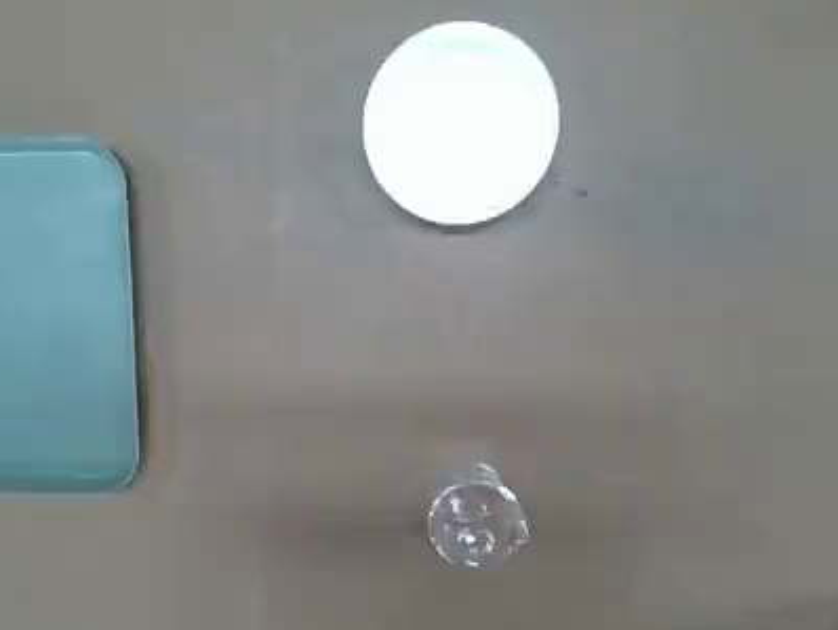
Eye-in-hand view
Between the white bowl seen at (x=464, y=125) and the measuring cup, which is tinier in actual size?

the measuring cup

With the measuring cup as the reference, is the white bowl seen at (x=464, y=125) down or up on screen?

up

